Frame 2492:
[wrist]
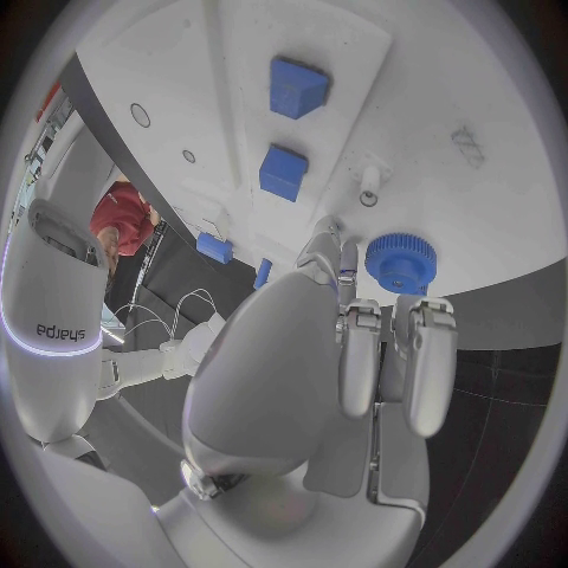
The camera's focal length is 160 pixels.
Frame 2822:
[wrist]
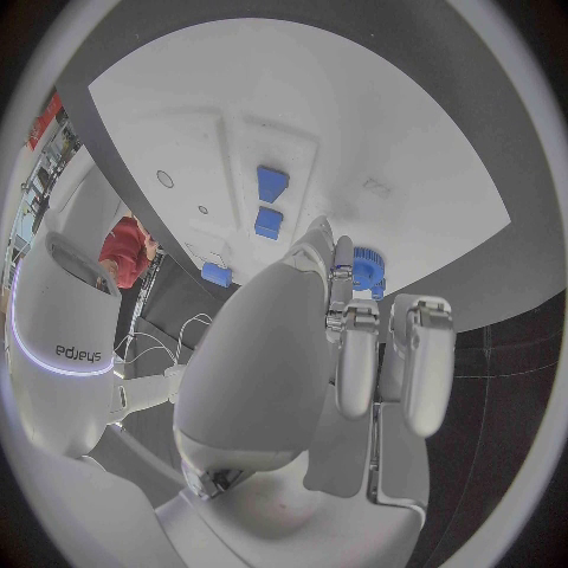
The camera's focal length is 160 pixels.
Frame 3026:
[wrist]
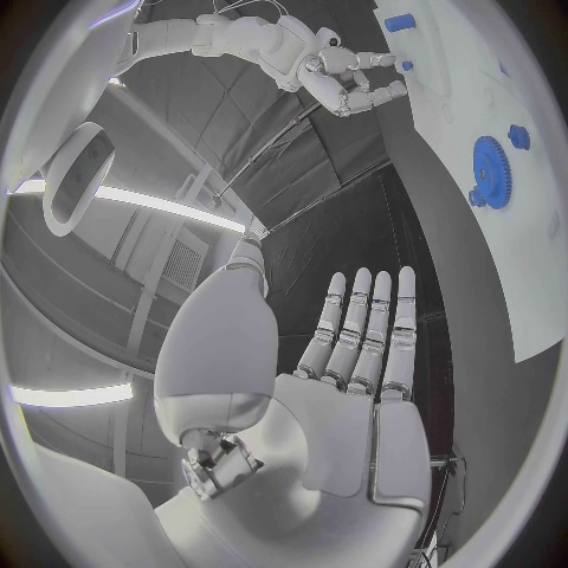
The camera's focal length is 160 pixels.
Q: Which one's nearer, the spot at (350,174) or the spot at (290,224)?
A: The spot at (350,174)
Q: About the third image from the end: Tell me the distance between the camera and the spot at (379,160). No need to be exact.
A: About 6cm
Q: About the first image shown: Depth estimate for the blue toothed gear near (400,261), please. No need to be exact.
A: About 10cm
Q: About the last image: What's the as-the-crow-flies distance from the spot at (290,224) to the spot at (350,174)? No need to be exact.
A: About 62cm
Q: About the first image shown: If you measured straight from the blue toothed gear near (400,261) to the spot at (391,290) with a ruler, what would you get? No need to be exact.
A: About 3cm
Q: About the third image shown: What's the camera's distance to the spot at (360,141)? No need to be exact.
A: About 93cm
